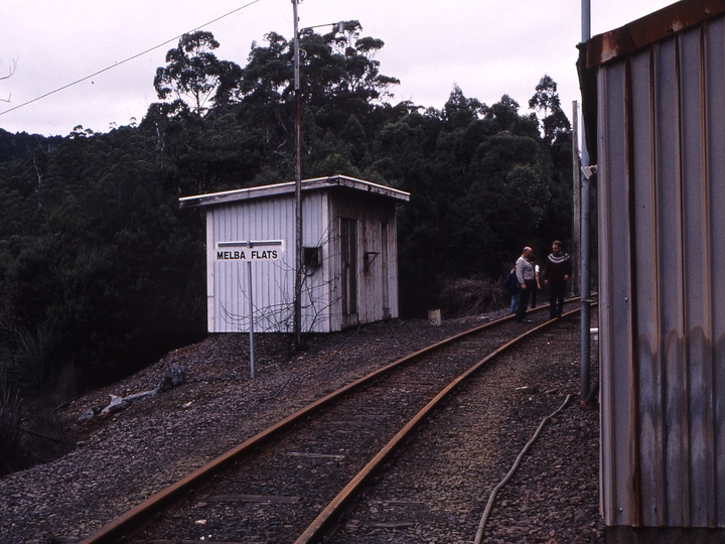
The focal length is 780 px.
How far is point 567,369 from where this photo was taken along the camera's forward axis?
36.4 feet

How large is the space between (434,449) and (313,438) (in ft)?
4.08

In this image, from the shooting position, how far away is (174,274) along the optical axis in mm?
26852

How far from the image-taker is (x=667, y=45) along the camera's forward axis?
3954 millimetres

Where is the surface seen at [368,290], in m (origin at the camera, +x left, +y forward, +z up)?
(-0.13, 17.99, -0.43)

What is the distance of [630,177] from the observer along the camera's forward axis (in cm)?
399

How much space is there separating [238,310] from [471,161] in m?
27.7

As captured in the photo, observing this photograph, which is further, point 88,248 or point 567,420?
point 88,248

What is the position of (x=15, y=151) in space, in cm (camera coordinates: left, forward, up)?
(3122, 7126, 1083)

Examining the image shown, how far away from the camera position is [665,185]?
12.9 feet

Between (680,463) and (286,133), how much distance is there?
145 ft

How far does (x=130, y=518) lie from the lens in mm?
5160

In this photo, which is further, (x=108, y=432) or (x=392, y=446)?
(x=108, y=432)

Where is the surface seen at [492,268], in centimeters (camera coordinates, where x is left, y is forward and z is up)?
(-590, 3539, 16)

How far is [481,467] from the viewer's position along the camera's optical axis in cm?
661

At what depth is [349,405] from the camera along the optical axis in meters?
9.22

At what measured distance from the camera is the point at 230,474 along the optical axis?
6.50 meters

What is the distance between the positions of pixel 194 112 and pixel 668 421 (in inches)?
1829

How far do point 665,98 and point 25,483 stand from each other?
232 inches

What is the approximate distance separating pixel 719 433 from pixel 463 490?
2540mm

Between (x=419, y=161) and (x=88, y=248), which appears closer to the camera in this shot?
(x=88, y=248)

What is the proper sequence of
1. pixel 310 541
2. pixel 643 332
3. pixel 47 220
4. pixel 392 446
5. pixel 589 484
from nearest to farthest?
1. pixel 643 332
2. pixel 310 541
3. pixel 589 484
4. pixel 392 446
5. pixel 47 220

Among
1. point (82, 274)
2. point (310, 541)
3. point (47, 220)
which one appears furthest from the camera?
point (47, 220)
